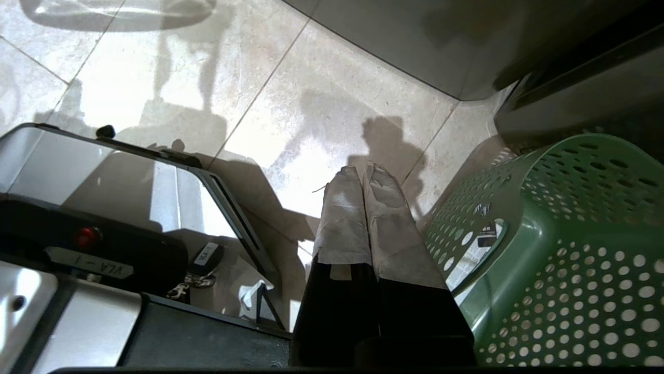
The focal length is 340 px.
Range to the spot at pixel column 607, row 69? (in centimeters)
34.8
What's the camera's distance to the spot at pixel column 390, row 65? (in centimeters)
66.2
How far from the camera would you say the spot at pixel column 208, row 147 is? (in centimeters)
68.2
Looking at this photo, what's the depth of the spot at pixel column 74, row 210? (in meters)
0.431
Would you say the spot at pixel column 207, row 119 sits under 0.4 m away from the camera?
No
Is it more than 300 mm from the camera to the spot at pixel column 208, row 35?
Yes
